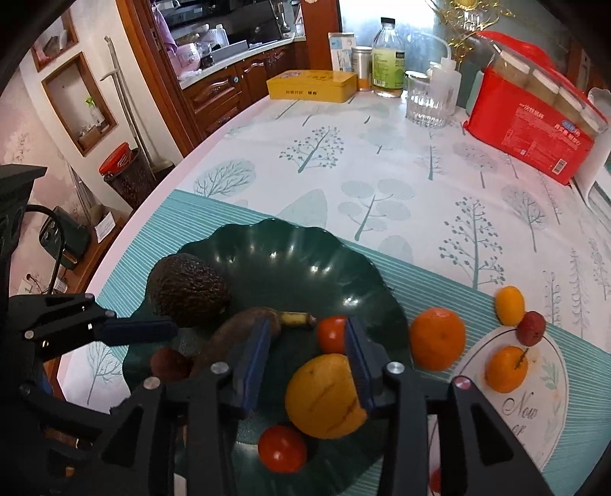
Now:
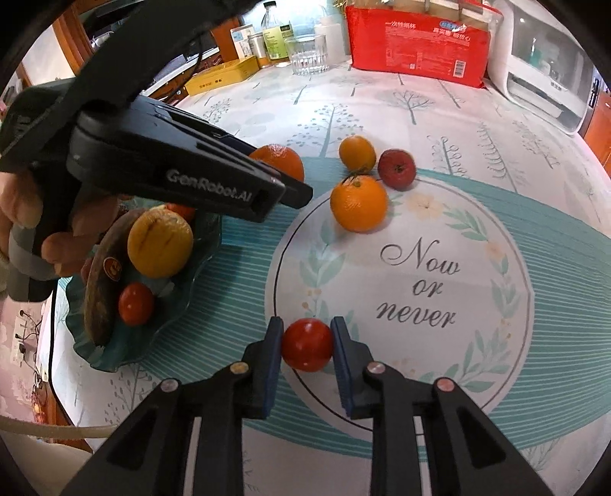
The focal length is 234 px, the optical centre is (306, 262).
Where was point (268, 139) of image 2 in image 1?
[418, 238]
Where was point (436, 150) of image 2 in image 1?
[547, 292]
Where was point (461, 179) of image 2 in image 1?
[556, 329]
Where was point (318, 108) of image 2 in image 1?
[458, 198]
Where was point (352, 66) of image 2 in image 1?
[466, 128]
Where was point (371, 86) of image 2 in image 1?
[494, 174]
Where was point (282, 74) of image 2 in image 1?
[392, 112]
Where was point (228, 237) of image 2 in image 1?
hidden
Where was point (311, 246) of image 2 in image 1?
hidden
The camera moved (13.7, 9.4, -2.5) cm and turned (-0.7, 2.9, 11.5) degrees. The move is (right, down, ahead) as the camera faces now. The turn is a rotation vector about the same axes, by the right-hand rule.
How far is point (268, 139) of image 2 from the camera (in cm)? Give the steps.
Match in image 1: (418, 238)
Lens distortion: too large to triangulate
Estimated depth ≈ 24.4 cm
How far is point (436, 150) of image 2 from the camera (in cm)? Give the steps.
Match in image 1: (547, 292)
Lens distortion: too large to triangulate
Estimated depth ≈ 19.6 cm
